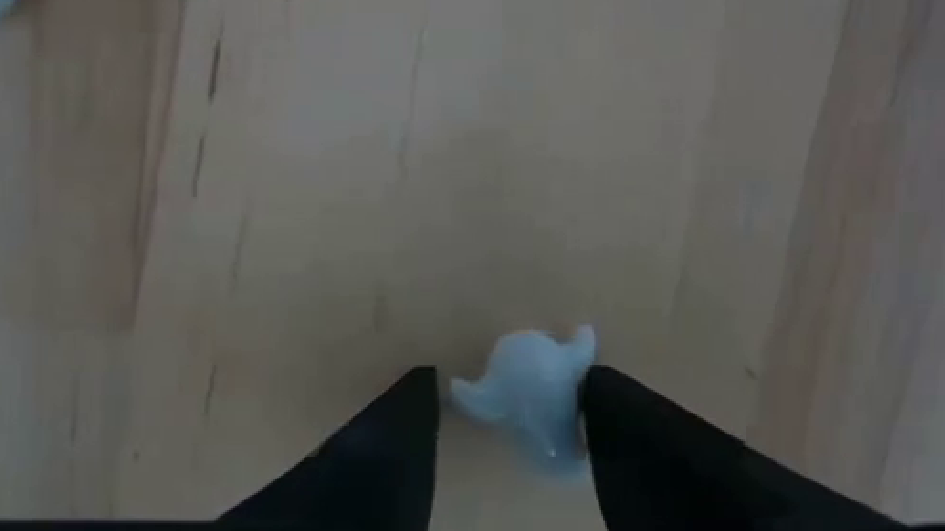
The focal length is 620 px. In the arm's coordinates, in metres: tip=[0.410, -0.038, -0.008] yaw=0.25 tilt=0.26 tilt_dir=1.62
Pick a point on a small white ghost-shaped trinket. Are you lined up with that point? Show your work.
Small white ghost-shaped trinket: at (524, 396)
Where the gripper would land: (505, 388)
Gap right in the image: about 0.001 m
Gap up in the image: about 0.001 m
Image right, in the arm's axes = (cos(yaw), sin(yaw)) = (cos(0.25), sin(0.25)) = (0.969, 0.247)
Image up, in the arm's axes = (-sin(yaw), cos(yaw)) = (-0.247, 0.969)
Move = gap right * image right + gap up * image up = 0.001 * (0.969, 0.247) + 0.001 * (-0.247, 0.969) = (0.001, 0.001) m
Target = tip + move = (0.410, -0.038) + (0.001, 0.001) = (0.411, -0.037) m
Length of the move = sqrt(0.001^2 + 0.001^2) = 0.001 m
Lined up (within 0.02 m)? 0.001 < 0.02, so yes
